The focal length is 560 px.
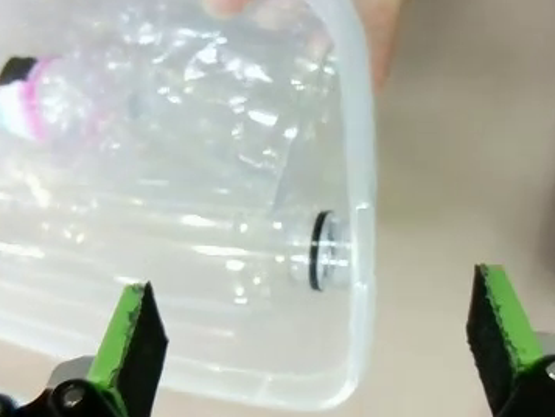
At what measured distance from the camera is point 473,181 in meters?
0.393

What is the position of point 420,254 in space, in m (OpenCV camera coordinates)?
(0.111, 0.037, 0.429)

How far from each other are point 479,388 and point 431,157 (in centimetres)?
22.2

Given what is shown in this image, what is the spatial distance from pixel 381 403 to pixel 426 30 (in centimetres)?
33.7

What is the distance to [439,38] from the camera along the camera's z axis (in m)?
0.358

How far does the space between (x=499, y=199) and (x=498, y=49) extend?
11.1cm

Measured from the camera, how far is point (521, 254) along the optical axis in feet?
1.326

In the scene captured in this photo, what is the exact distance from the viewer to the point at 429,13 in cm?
35.3

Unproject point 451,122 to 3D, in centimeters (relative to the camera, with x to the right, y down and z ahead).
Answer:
(12.3, -6.0, 38.0)

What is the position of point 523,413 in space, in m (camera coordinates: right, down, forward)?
(0.042, 0.036, 0.087)

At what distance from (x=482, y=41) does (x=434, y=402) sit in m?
0.321

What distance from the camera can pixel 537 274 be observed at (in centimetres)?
40.8

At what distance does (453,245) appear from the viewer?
16.44 inches

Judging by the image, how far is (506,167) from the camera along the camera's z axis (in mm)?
381

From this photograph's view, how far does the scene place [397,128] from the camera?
393 mm

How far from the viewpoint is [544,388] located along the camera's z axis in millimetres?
92
